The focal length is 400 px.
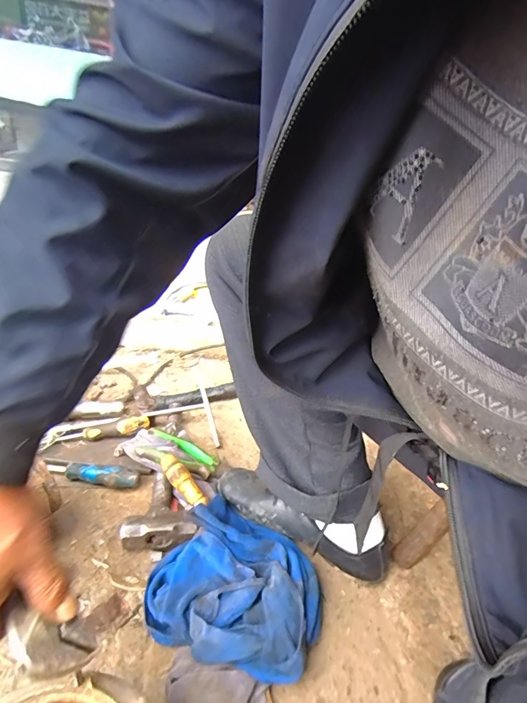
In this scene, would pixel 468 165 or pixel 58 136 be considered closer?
pixel 468 165

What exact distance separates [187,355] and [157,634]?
624mm

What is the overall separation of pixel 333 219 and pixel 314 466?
0.39 metres

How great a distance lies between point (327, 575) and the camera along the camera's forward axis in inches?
21.81

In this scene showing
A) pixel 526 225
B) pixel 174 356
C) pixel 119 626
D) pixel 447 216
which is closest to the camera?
pixel 526 225

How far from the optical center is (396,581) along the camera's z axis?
0.56 metres

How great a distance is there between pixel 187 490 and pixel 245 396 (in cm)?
17.0

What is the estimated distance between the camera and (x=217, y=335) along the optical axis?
0.99 m

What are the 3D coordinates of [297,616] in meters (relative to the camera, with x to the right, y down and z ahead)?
(0.037, 0.291, 0.441)

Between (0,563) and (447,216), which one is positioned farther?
(0,563)

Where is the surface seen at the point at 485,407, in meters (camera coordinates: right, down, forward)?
(0.092, 0.023, 0.166)

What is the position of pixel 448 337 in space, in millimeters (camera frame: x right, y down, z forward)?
(76, -6, 165)

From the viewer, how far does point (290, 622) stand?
0.43 metres

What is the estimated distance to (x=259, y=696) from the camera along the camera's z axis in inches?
16.39

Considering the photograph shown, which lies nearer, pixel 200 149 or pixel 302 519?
pixel 200 149

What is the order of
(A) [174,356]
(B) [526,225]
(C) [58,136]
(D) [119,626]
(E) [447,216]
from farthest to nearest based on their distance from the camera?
(A) [174,356] → (D) [119,626] → (C) [58,136] → (E) [447,216] → (B) [526,225]

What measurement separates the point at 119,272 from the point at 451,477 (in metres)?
0.25

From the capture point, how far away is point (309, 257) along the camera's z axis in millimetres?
193

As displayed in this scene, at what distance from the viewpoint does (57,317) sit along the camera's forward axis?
24.7 centimetres

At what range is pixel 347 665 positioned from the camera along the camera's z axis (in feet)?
1.52

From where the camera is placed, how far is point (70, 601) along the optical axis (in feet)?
1.00

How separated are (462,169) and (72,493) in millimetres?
666

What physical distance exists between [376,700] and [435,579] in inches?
7.23
